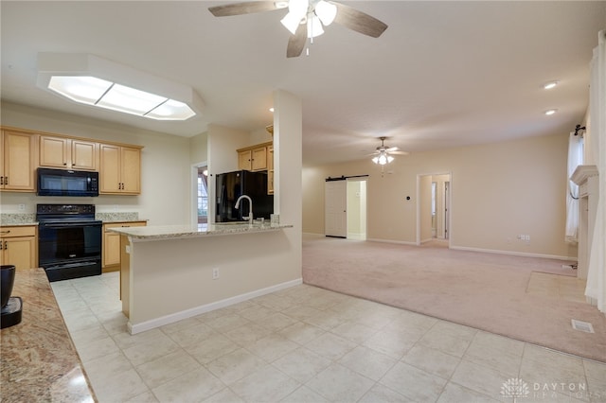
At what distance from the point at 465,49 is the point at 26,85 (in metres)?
5.08

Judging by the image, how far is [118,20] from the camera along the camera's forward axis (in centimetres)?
220

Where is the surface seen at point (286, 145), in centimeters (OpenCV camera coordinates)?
(-22, -76, 368)

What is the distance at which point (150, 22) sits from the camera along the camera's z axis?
223 centimetres

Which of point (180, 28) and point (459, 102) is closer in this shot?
point (180, 28)

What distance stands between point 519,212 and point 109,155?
8.37 metres

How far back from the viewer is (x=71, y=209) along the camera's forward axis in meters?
4.45

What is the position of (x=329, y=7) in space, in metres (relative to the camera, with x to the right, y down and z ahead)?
(0.17, -1.20, 1.67)

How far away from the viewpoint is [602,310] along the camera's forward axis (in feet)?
6.37

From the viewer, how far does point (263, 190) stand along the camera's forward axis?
15.0 feet

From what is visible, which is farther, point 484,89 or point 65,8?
point 484,89

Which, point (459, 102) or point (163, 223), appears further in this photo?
point (163, 223)

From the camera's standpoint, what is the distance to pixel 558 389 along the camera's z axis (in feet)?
5.74

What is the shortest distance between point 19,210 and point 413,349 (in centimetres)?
558

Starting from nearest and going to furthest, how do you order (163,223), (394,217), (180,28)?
1. (180,28)
2. (163,223)
3. (394,217)

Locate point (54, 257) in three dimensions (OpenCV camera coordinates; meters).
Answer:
(-3.69, 0.84, 4.04)

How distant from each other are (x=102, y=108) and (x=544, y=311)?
6.13 meters

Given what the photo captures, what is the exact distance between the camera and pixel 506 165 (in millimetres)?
6215

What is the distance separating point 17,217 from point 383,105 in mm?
5702

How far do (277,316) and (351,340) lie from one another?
84 cm

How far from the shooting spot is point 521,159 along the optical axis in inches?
237

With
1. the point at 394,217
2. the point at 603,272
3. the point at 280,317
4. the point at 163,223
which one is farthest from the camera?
the point at 394,217

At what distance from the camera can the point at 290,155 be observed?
12.2ft
